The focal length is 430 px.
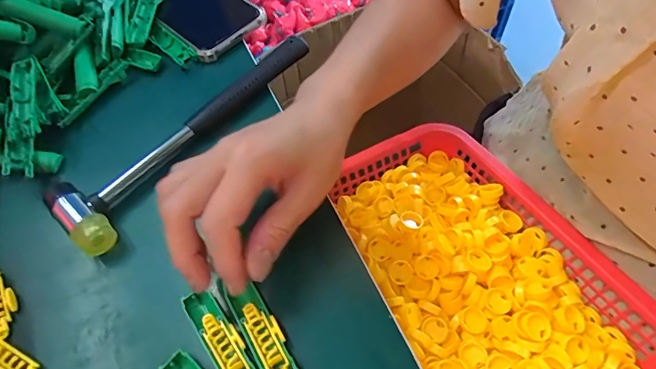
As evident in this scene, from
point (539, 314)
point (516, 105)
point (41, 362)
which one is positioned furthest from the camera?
point (516, 105)

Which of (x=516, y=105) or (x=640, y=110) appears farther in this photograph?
(x=516, y=105)

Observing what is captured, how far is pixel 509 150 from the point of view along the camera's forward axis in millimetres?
394

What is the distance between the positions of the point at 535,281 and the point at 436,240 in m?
0.079

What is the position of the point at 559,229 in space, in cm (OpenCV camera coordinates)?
(18.5, 3.5, 34.8)

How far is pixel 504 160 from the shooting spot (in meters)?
0.392

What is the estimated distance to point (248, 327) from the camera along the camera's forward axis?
254 mm

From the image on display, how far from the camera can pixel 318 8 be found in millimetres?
1107

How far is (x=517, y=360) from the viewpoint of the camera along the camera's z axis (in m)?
0.309

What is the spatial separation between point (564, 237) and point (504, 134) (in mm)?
111

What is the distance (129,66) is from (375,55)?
226 millimetres

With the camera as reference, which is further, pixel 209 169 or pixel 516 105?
pixel 516 105

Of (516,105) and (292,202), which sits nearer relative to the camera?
(292,202)

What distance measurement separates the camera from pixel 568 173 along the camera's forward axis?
0.348m

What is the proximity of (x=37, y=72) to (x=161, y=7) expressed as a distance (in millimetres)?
130

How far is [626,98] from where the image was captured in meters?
0.224

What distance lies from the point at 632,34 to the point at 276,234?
0.195 meters

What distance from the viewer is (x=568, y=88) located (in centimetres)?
24.3

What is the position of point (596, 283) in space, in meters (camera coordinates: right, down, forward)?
(0.200, 0.073, 0.328)

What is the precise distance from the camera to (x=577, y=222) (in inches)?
13.31

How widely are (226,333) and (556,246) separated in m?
0.264

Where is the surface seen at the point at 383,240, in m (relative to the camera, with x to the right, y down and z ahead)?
(0.047, 0.047, 0.371)

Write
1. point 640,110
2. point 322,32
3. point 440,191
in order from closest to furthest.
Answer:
point 640,110 < point 440,191 < point 322,32
